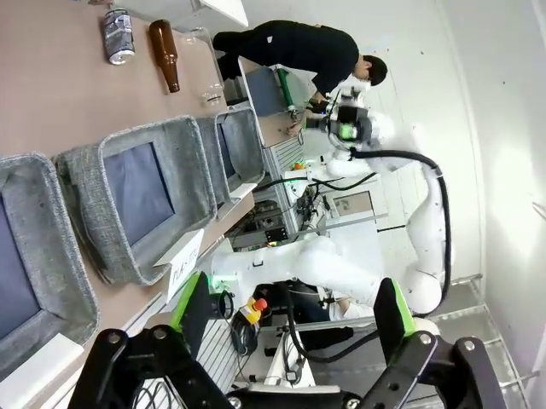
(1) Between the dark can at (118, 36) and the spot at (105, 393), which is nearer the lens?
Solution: The spot at (105, 393)
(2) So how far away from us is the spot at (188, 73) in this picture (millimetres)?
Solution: 804 millimetres
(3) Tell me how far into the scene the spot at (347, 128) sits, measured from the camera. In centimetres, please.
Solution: 65.9 centimetres
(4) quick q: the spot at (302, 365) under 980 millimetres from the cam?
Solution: No
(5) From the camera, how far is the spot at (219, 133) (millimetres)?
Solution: 905 millimetres
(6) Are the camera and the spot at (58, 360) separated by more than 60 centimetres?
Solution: No
